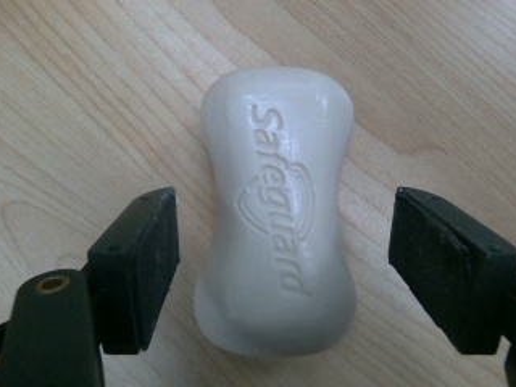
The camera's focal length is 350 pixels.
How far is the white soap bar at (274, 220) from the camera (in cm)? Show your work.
Actual size ≈ 9.1 cm
Edge pixels: (274, 66), (274, 355)
Size in the image = 355 − 66 = 289 px
Distance = focal length × actual size ÷ size in the image = 350 × 9.1 ÷ 289 = 11.0 cm
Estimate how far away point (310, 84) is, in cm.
11.0
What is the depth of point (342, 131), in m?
0.112
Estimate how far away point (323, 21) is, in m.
0.142
